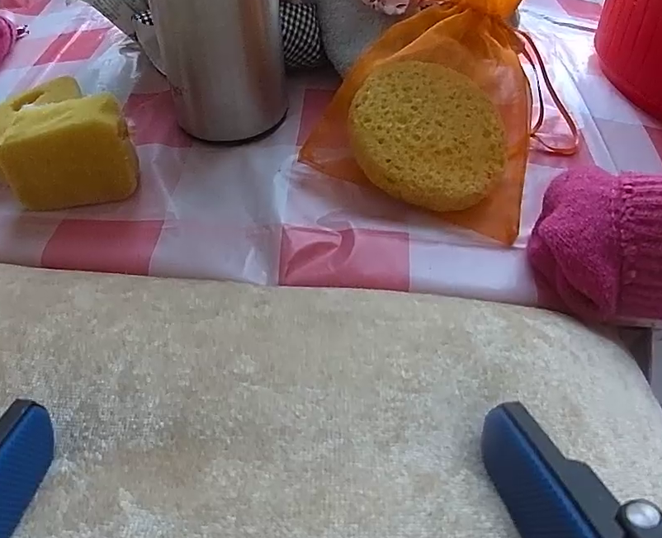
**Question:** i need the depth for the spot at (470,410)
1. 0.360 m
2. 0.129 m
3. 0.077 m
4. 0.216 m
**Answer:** 2

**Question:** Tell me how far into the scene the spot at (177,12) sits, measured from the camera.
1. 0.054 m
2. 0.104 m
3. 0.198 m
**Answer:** 3

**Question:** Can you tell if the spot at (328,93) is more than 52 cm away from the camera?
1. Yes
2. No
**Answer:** 2

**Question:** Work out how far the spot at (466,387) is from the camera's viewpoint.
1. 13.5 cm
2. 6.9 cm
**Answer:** 1

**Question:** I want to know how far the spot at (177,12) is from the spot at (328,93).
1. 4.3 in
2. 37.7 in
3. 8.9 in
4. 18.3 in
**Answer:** 1

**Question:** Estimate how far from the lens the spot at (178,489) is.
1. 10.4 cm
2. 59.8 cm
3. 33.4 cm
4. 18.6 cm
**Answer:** 1

